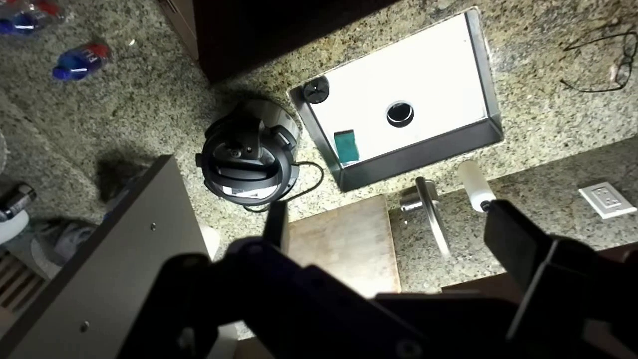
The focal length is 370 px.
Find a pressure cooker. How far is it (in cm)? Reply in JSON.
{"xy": [243, 159], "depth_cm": 86.0}
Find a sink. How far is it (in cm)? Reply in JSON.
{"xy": [423, 156], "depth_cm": 119.2}
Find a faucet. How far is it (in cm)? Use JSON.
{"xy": [431, 214], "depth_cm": 83.4}
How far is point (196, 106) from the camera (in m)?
1.073
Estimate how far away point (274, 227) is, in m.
0.131
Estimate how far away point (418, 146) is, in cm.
124.7
